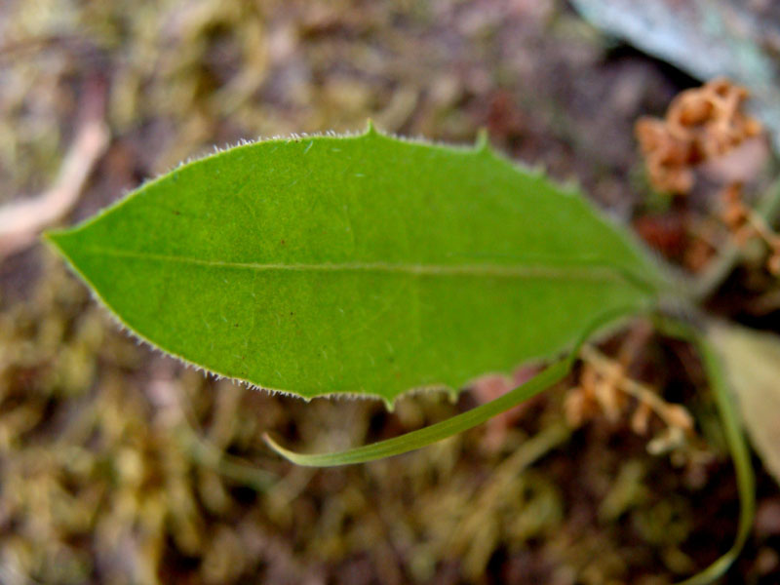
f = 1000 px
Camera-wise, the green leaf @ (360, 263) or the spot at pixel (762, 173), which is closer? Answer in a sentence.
Measured from the camera, the closer of the green leaf @ (360, 263) and the spot at pixel (762, 173) is the green leaf @ (360, 263).
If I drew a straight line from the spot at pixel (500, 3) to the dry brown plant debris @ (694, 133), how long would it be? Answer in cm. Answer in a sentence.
The segment joining the spot at pixel (500, 3) and the dry brown plant debris @ (694, 133) has a length of 3.0 centimetres.
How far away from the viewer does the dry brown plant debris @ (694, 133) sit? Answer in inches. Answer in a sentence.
The dry brown plant debris @ (694, 133) lies at roughly 3.2 inches from the camera.
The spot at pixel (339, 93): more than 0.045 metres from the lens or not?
Yes.
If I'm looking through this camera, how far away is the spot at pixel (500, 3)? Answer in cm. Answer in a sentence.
The z-distance from the camera to the spot at pixel (500, 3) is 10.1 centimetres.
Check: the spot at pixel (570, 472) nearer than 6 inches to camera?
Yes.
